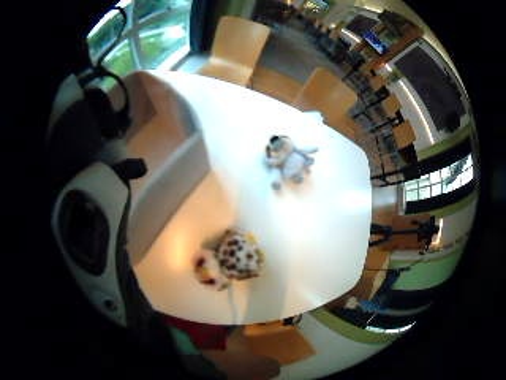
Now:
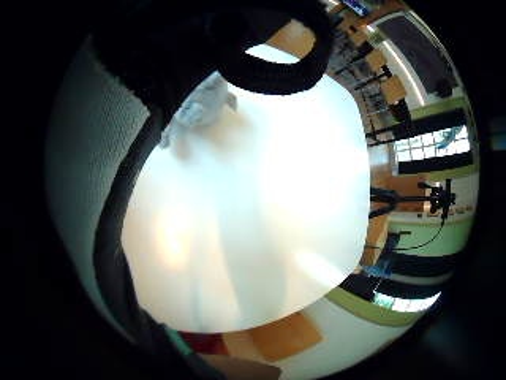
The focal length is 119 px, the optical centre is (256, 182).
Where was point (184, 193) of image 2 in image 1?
[280, 219]
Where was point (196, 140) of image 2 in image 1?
[288, 191]
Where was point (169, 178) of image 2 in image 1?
[274, 210]
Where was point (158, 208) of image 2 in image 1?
[265, 225]
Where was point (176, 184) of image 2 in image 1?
[277, 213]
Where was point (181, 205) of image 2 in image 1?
[278, 224]
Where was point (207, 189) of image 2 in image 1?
[291, 218]
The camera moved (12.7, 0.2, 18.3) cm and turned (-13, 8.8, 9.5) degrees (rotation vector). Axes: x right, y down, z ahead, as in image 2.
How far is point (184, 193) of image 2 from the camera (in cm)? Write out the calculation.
In image 1: (280, 219)
Lens distortion: too large to triangulate
Estimated depth ≈ 15.3 cm
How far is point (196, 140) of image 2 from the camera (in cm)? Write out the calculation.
In image 1: (288, 191)
Lens distortion: too large to triangulate
Estimated depth ≈ 16.4 cm
